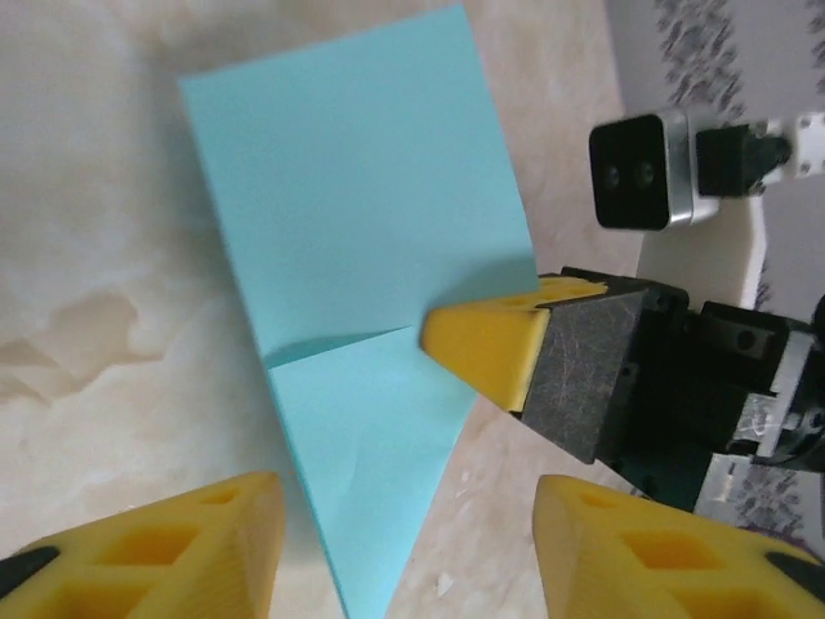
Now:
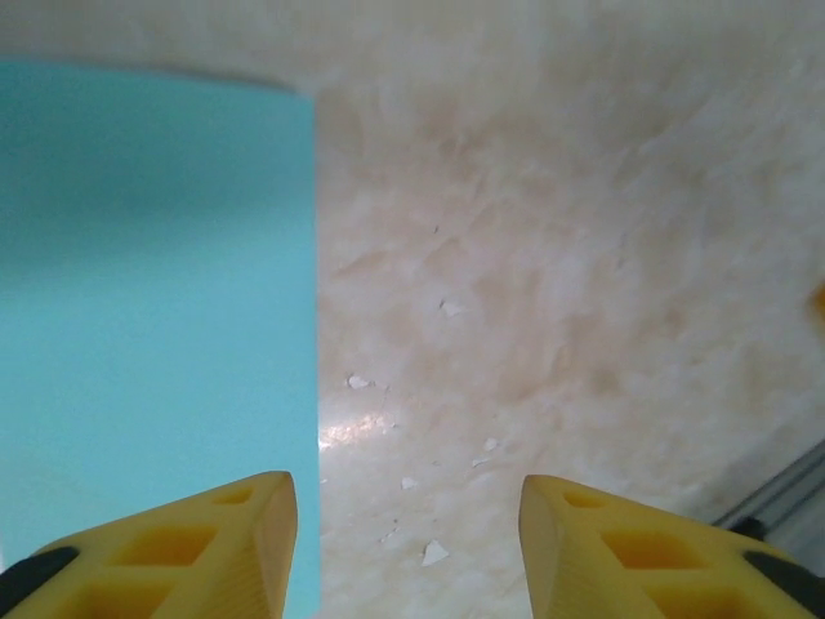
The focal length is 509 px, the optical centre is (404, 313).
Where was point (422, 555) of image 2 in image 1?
[436, 587]
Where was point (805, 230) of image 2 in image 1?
[622, 266]
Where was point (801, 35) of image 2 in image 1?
[586, 134]
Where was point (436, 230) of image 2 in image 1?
hidden
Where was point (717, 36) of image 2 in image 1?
[542, 140]
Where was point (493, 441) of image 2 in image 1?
[467, 473]
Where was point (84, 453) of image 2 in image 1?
hidden
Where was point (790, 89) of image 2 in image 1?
[590, 170]
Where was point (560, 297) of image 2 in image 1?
hidden
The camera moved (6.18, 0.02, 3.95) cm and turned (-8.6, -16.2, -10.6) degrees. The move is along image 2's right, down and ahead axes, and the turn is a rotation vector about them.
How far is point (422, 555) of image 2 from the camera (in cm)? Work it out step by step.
In image 1: (436, 587)
Lens distortion: small
With the camera's turn undone = (436, 587) rotated by (8.6, 16.2, 10.6) degrees = (535, 519)
Disparity in x = 535 − 422 = 113 px
Pixels from centre = 535 − 404 = 131 px
Depth = (focal length × move right − pixels from centre × move ahead) ÷ disparity = (509 × 6.18 − 131 × 3.95) ÷ 113 = (3145.62 − 517.45) ÷ 113 = 2628.17 ÷ 113 = 23.3 cm
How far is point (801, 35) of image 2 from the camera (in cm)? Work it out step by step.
In image 1: (586, 134)
Lens distortion: small
With the camera's turn undone = (586, 134) rotated by (8.6, 16.2, 10.6) degrees = (842, 63)
Disparity in x = 842 − 801 = 41 px
Pixels from centre = 842 − 404 = 438 px
Depth = (focal length × move right − pixels from centre × move ahead) ÷ disparity = (509 × 6.18 − 438 × 3.95) ÷ 41 = (3145.62 − 1730.1) ÷ 41 = 1415.52 ÷ 41 = 34.5 cm
